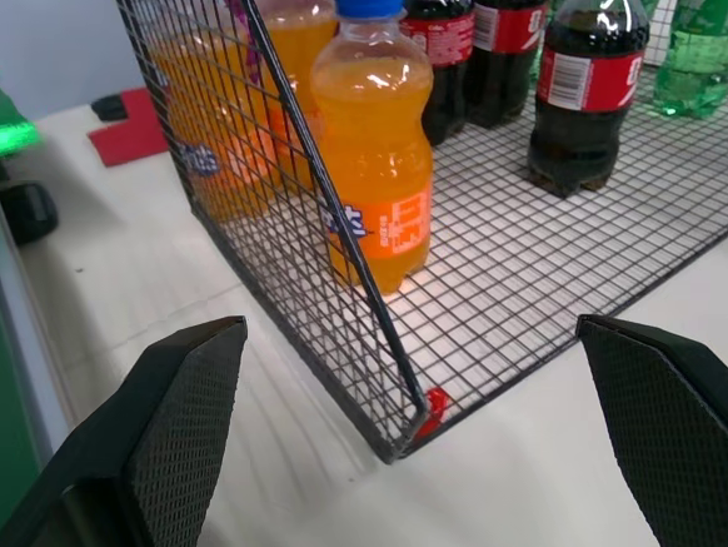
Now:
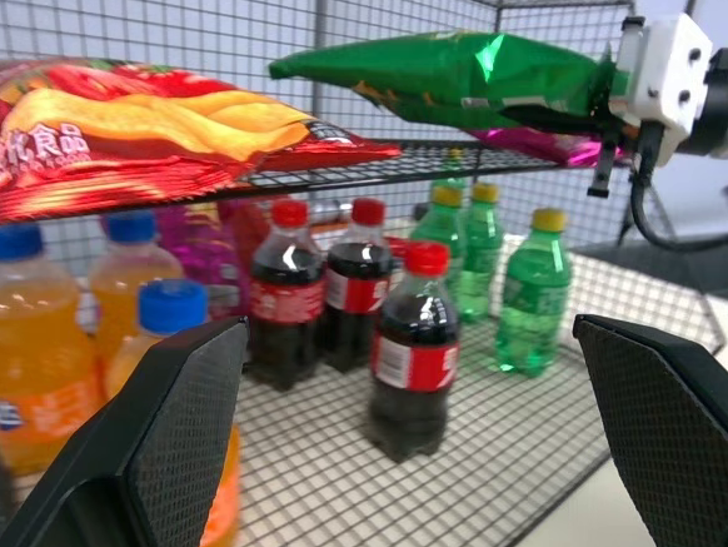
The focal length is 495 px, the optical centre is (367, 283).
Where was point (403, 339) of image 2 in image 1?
[582, 52]
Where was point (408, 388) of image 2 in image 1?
[583, 110]
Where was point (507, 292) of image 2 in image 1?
[680, 15]
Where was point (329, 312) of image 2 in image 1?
[478, 54]
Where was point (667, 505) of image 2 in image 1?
on the gripper
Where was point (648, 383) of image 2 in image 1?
on the gripper
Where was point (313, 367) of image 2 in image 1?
[462, 120]
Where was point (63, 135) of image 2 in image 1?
out of view
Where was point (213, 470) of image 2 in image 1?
on the gripper
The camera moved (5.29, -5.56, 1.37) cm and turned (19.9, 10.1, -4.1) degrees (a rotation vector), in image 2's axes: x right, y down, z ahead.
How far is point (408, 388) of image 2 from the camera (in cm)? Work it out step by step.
Match in image 1: (583, 110)
Lens distortion: small
With the camera's turn undone = (583, 110) rotated by (-19.9, -10.1, 4.1) degrees = (482, 304)
Parallax in y = 304 − 388 = -84 px
Pixels from centre = 304 − 283 = 21 px
Depth = (focal length × move down − pixels from centre × move ahead) ÷ parallax = (495 × (-5.56) − 21 × 1.37) ÷ (-84) = (-2752.2 − 28.77) ÷ (-84) = -2780.97 ÷ (-84) = 33.1 cm
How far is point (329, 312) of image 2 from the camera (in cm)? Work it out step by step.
Match in image 1: (478, 54)
Lens distortion: small
With the camera's turn undone = (478, 54) rotated by (-19.9, -10.1, 4.1) degrees = (391, 248)
Parallax in y = 248 − 312 = -64 px
Pixels from centre = 248 − 283 = -35 px
Depth = (focal length × move down − pixels from centre × move ahead) ÷ parallax = (495 × (-5.56) − (-35) × 1.37) ÷ (-64) = (-2752.2 − (-47.95)) ÷ (-64) = -2704.25 ÷ (-64) = 42.3 cm
